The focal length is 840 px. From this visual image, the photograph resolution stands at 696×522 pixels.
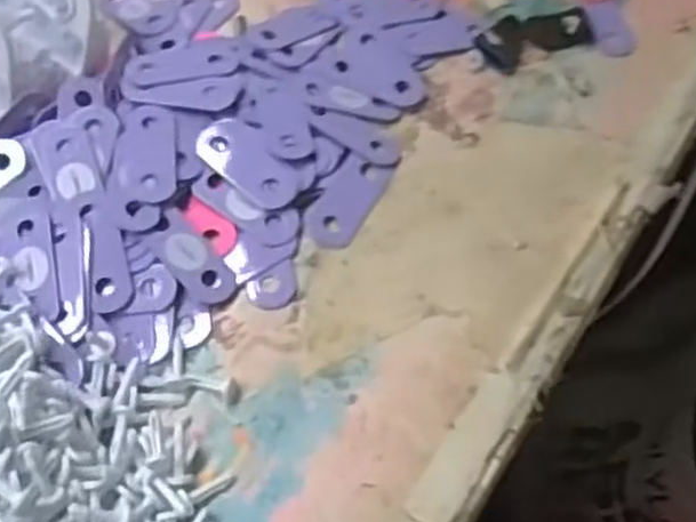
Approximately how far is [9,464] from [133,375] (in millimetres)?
67

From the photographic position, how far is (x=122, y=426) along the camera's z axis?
34.1cm

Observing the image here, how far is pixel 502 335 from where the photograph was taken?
37.7 centimetres

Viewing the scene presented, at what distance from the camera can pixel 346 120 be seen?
0.43 m

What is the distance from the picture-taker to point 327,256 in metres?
0.40

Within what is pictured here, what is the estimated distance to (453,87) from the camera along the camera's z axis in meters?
0.45

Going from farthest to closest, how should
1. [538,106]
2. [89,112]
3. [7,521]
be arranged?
[538,106] > [89,112] > [7,521]

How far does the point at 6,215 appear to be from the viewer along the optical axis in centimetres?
37.5

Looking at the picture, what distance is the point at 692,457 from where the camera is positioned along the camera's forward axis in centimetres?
62.4

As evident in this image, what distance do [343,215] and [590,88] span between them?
0.16 m

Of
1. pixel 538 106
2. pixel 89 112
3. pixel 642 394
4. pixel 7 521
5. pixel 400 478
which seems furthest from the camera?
pixel 642 394

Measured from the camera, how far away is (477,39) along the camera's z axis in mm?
455

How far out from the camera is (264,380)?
1.203 feet

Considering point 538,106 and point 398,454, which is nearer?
point 398,454

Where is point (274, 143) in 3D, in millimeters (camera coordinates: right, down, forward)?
(-36, -58, 410)

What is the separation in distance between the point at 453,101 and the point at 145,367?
211 mm

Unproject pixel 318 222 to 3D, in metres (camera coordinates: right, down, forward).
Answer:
(-0.015, -0.019, 0.402)

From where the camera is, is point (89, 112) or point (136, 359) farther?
point (89, 112)

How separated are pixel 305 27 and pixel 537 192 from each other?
15.4 cm

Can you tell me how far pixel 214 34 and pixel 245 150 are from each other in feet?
0.30

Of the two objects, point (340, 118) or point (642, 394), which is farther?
point (642, 394)

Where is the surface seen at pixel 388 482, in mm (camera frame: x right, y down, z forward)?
(16, 90, 346)

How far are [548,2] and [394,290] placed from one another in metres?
0.21
